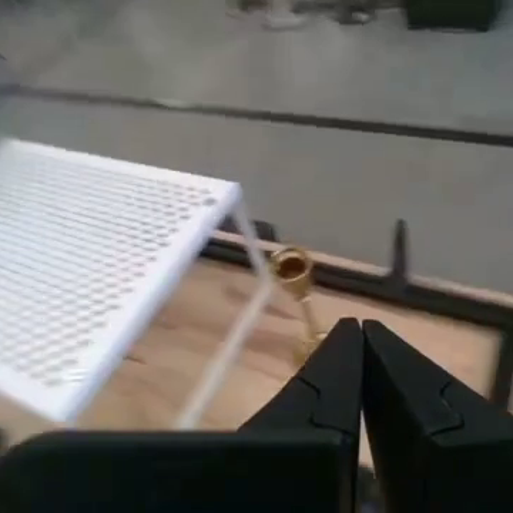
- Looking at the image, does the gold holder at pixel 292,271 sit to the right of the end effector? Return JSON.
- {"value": false}
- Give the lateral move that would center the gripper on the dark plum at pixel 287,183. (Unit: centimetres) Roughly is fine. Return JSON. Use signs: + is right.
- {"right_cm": null}
